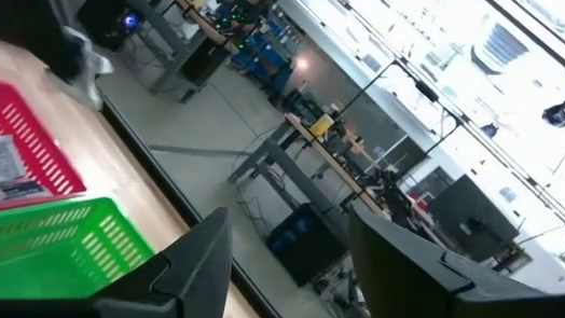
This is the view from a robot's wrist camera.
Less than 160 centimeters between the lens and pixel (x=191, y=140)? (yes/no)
No
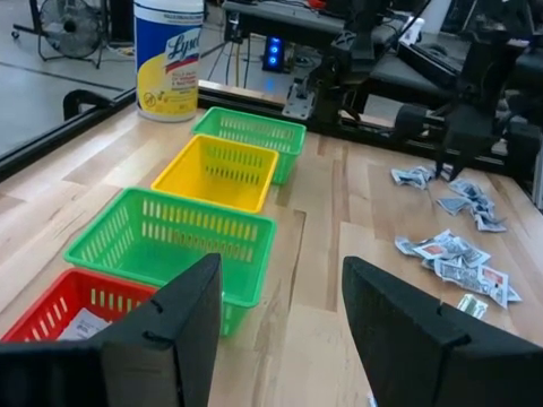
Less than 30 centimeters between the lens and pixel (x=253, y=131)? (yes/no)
No
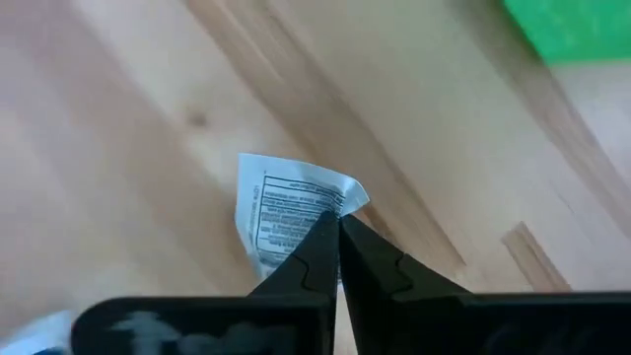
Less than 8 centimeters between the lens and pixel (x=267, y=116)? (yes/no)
No
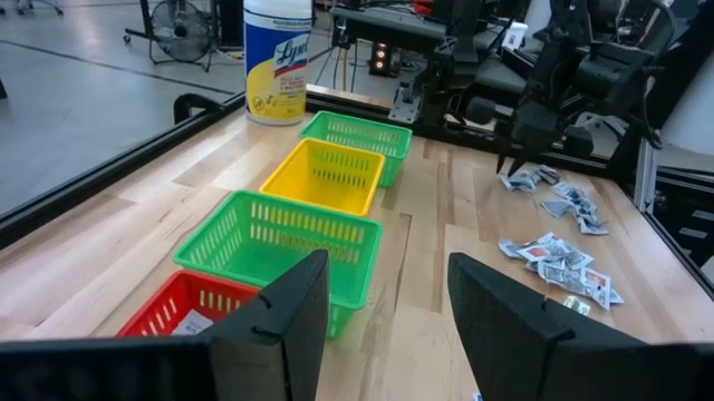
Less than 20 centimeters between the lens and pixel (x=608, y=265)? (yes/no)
No
